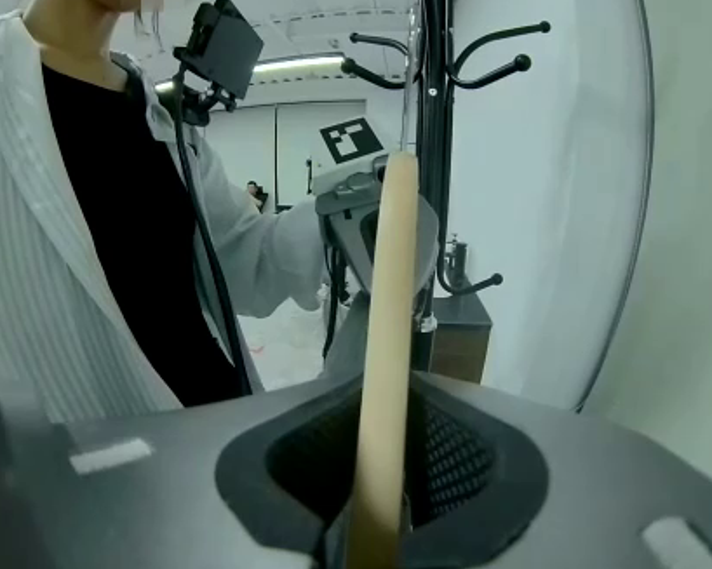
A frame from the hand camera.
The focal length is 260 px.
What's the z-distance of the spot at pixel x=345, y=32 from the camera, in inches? 77.2
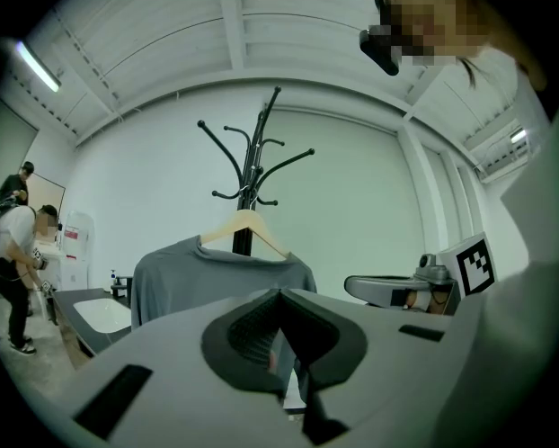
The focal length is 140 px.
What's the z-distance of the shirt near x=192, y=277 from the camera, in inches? 9.1
